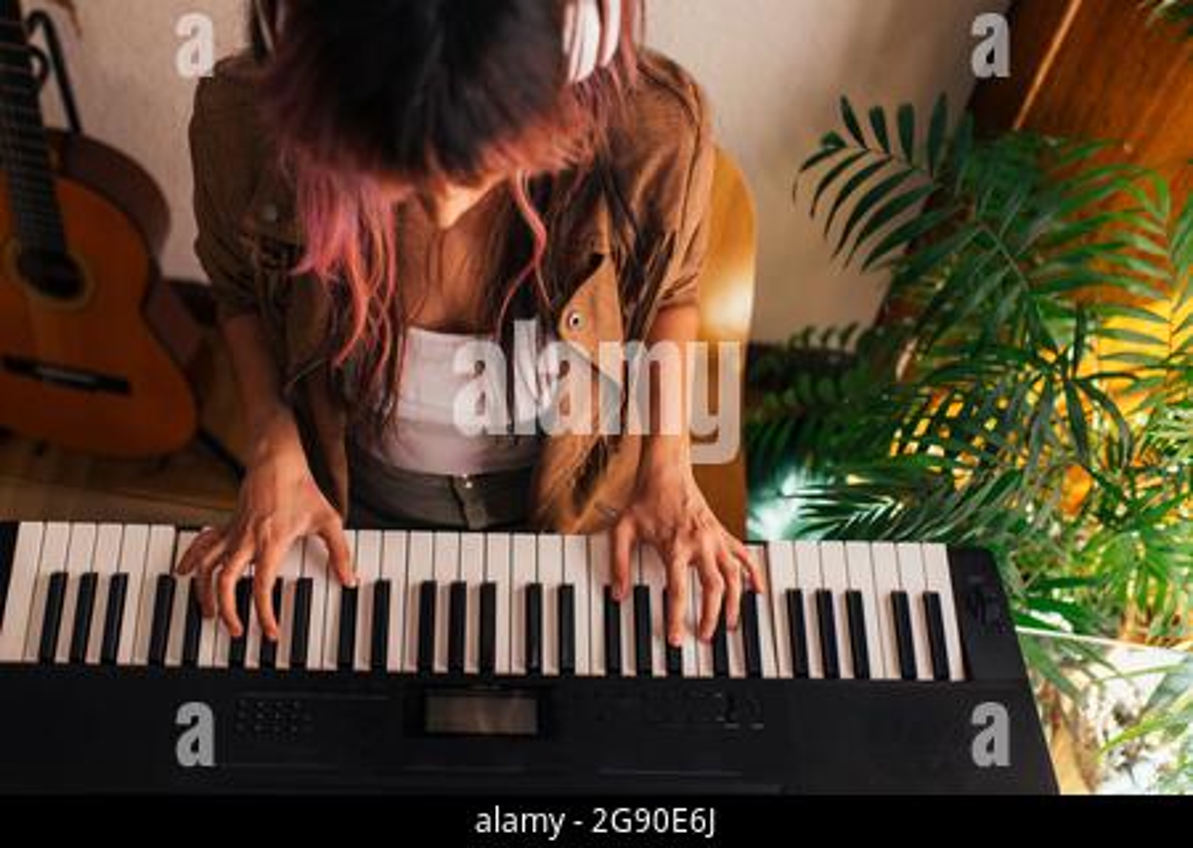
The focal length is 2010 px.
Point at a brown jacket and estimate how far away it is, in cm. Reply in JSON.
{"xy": [573, 261], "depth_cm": 186.2}
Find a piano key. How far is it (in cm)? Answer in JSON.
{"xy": [414, 597], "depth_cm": 185.7}
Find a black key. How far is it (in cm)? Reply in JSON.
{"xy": [905, 634], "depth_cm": 185.9}
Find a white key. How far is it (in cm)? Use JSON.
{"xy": [444, 594], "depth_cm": 186.0}
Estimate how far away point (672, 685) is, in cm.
181.9
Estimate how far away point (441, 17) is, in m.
1.422
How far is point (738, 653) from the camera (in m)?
1.847
